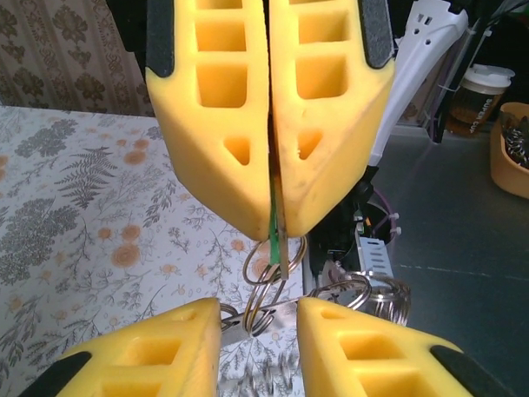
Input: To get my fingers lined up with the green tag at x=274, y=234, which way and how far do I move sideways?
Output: 0.1 inches right
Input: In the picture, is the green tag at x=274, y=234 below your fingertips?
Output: no
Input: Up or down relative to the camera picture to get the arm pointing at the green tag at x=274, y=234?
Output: up
